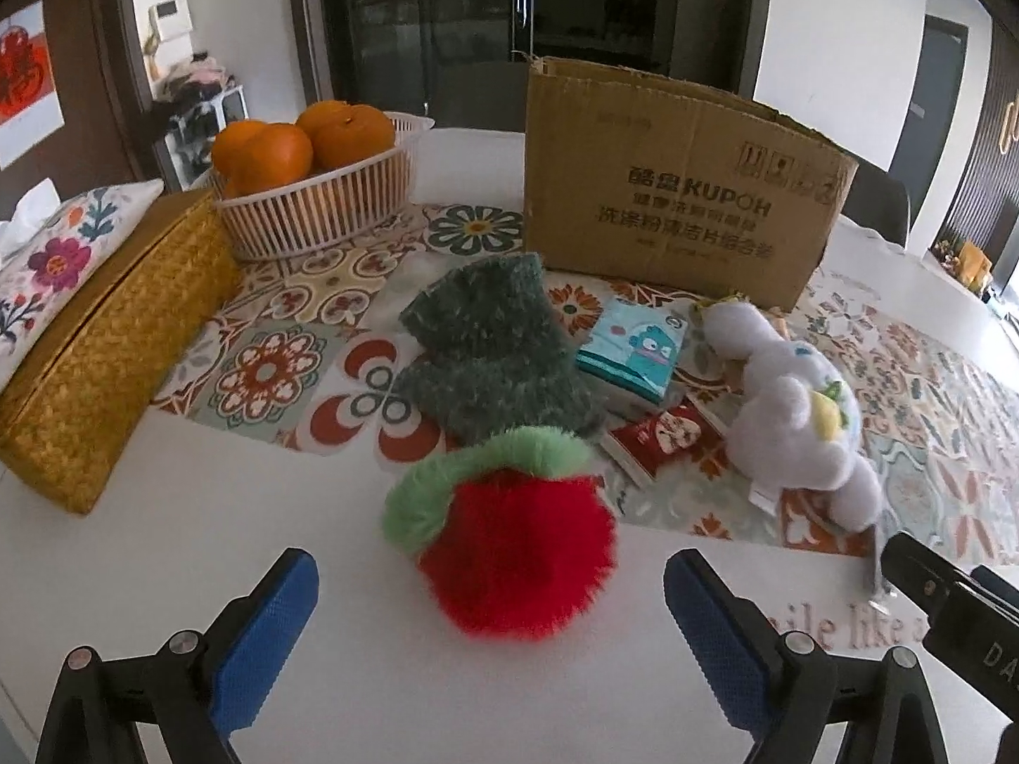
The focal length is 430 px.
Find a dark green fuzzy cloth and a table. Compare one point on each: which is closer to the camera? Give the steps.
Dark green fuzzy cloth: at (489, 355), depth ≈ 23.7 cm
Table: at (496, 762), depth ≈ 13.6 cm
Depths: 13.6 < 23.7
Answer: table
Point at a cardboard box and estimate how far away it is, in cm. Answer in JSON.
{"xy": [679, 179], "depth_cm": 22.4}
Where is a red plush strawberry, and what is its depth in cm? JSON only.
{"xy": [517, 552], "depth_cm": 13.5}
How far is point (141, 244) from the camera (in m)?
0.21
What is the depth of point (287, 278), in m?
0.32
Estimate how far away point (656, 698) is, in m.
0.15
